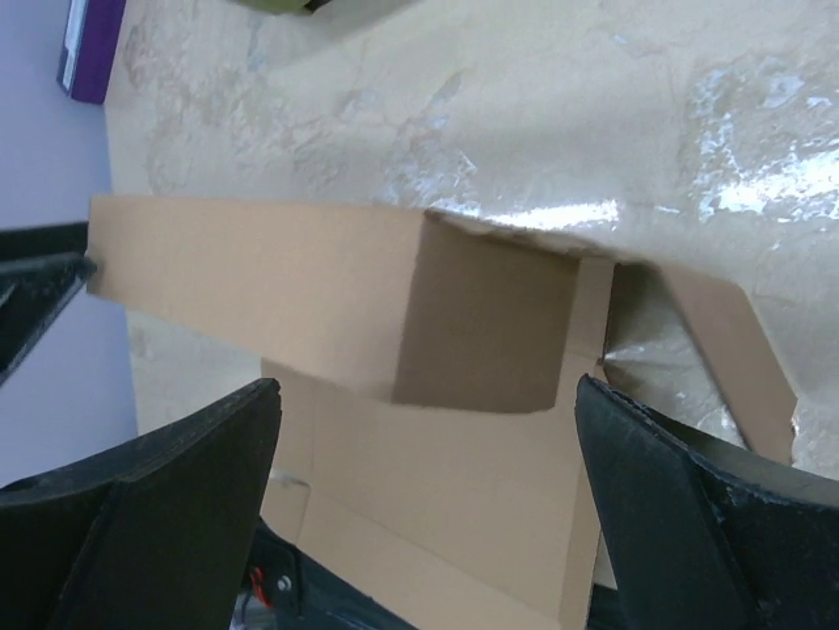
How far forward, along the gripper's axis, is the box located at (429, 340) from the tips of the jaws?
0.6 in
